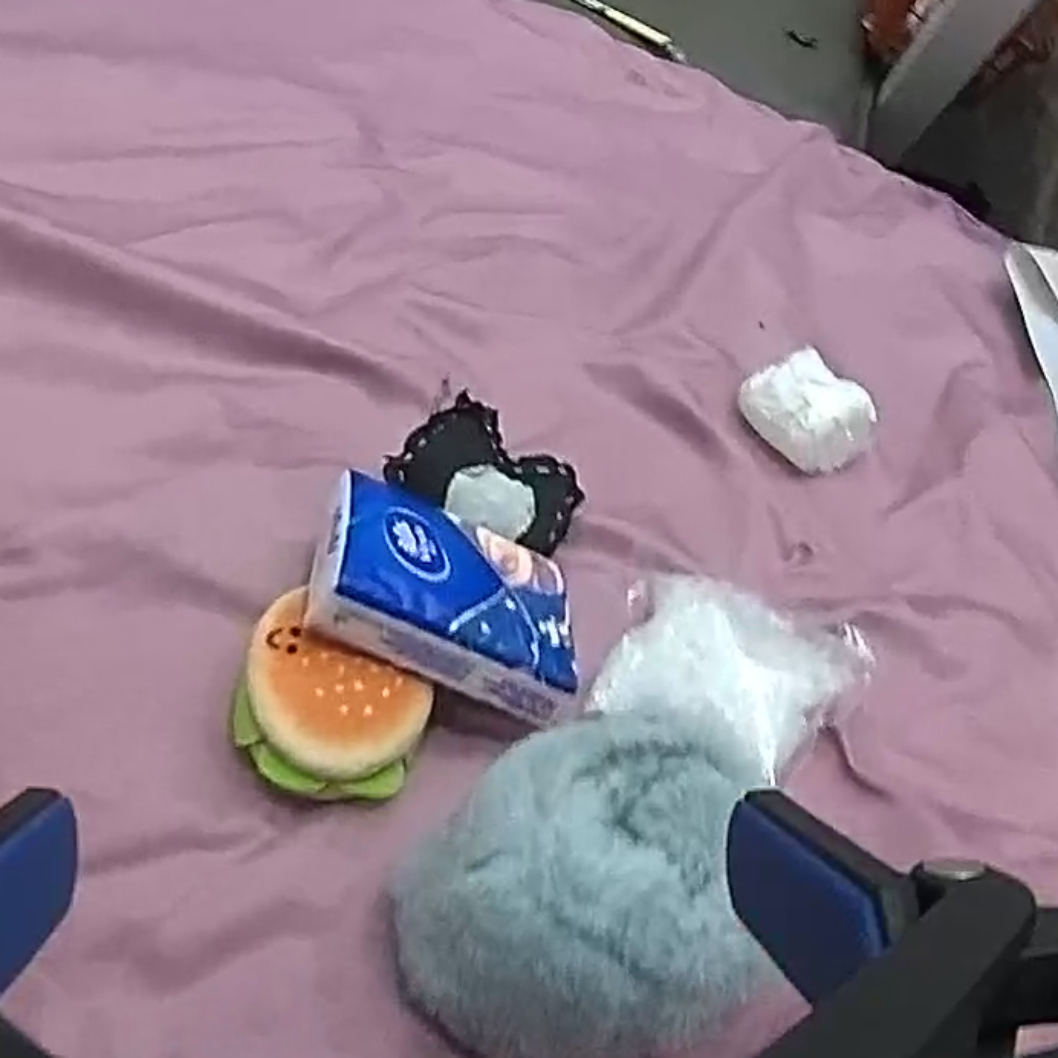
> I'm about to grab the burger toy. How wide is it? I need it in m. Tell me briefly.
Probably around 0.050 m.
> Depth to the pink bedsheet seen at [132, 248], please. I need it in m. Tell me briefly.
Approximately 0.396 m.
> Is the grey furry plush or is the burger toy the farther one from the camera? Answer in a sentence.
The burger toy, it's more distant.
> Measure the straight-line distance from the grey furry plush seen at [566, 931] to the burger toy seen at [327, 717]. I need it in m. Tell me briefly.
Around 0.088 m, point to point.
